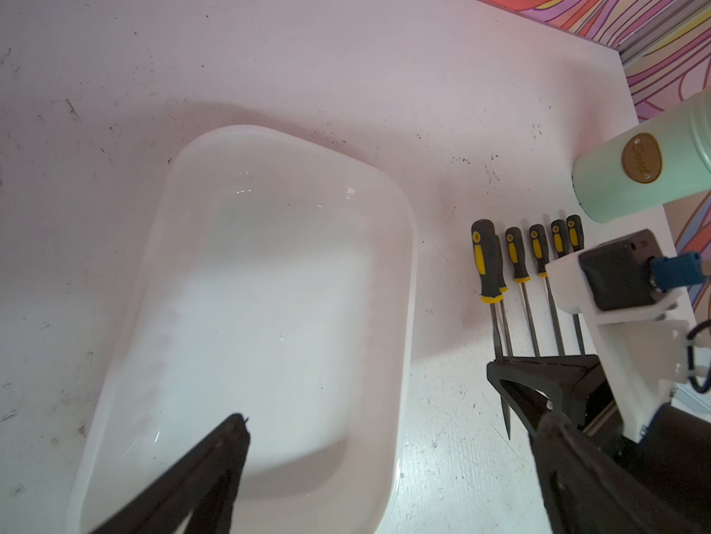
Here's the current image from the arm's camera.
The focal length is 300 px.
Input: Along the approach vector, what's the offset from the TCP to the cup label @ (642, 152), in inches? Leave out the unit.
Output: 12.6
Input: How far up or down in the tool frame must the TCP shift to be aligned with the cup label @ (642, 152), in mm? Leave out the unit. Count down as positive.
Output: -36
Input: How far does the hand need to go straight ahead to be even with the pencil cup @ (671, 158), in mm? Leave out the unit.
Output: 292
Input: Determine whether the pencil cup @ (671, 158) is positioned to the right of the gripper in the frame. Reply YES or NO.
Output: YES.
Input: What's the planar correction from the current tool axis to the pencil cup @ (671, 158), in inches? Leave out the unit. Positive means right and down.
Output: 12.7, -1.3
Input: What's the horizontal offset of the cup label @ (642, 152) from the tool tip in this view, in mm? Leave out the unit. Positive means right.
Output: 308
